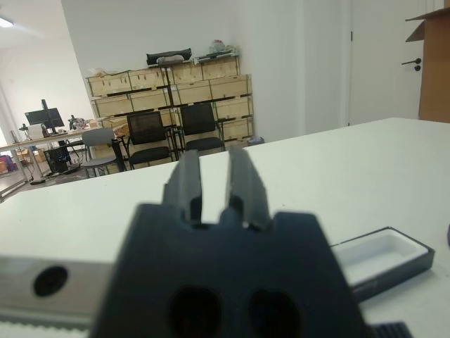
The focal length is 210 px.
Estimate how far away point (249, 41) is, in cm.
255.4
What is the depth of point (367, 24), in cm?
220.5
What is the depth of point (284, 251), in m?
0.054
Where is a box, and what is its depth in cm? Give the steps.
Pixel: (383, 254)
Opposite edges: (374, 232), (399, 283)
Span in pixels = √((399 − 374)² + (283 − 232)²) = 57 px
Real span ≈ 5.3 cm
Distance from the camera = focal length × real span / span in pixels = 210 × 5.3 / 57 = 19.5 cm
